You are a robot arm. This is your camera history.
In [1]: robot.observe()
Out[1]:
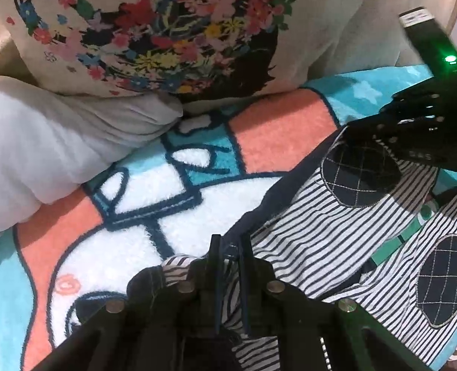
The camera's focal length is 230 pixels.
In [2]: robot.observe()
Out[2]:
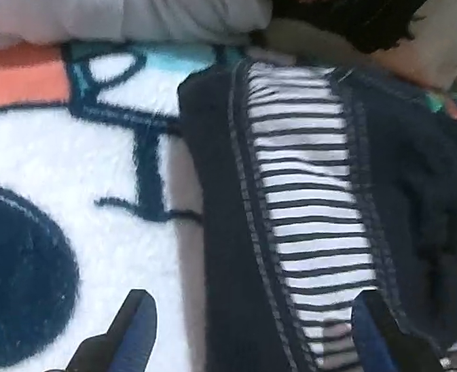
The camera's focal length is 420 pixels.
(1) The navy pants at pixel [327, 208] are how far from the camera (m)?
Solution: 0.147
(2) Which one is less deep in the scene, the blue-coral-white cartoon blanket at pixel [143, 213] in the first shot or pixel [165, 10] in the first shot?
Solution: pixel [165, 10] in the first shot
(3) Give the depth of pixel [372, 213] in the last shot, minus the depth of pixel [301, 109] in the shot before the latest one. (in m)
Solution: -0.102
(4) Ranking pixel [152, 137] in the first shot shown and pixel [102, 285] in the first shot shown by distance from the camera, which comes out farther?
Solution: pixel [152, 137] in the first shot shown
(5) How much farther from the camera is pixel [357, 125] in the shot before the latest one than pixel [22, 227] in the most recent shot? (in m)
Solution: 0.033
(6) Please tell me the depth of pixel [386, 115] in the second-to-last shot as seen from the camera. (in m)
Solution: 0.179
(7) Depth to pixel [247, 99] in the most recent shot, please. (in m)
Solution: 0.165
